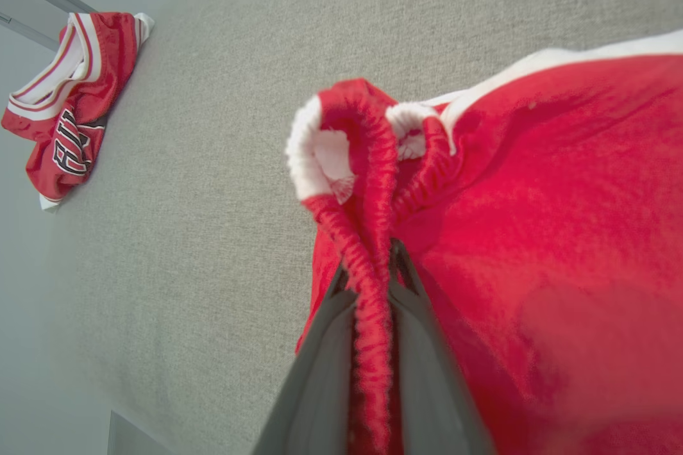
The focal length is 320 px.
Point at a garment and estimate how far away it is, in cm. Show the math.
Pixel: (56, 109)
Endpoints: (28, 84), (106, 116)
Size in the image = √((106 − 28)² + (116 − 84)²) = 84 px
Actual size ≈ 9.3 cm
Distance from the camera = focal length × actual size / size in the image = 320 × 9.3 / 84 = 35.4 cm
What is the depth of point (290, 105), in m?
0.199
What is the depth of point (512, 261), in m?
0.117
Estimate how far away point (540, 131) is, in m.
0.116
